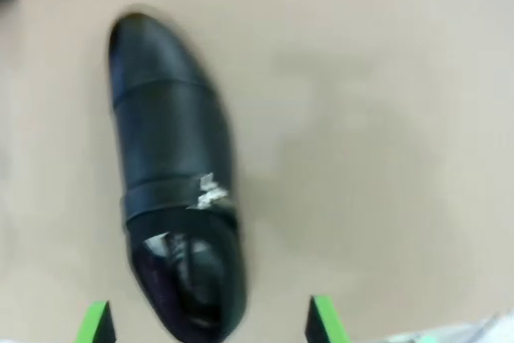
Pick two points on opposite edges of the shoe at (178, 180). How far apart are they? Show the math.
Physical size: about 8.0 cm
Edge pixels: (123, 187), (233, 175)
Size in the image = sqrt((233 - 123)^2 + (187 - 175)^2) = 111 px
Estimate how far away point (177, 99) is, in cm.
25.0
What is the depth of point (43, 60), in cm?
30.6
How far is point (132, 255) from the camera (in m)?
0.25
